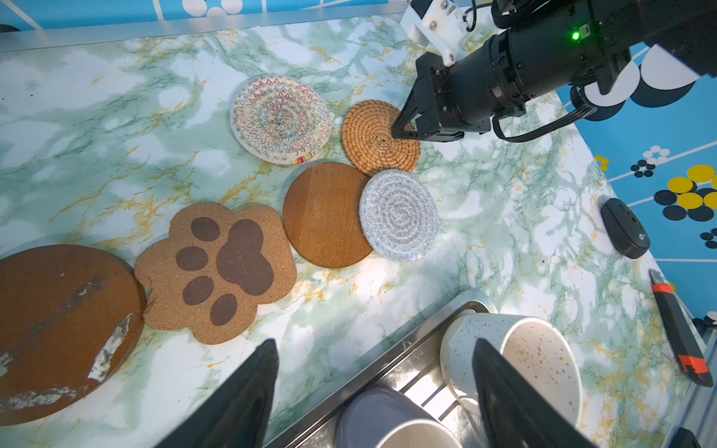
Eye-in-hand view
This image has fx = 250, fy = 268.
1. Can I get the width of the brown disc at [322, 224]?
79 mm
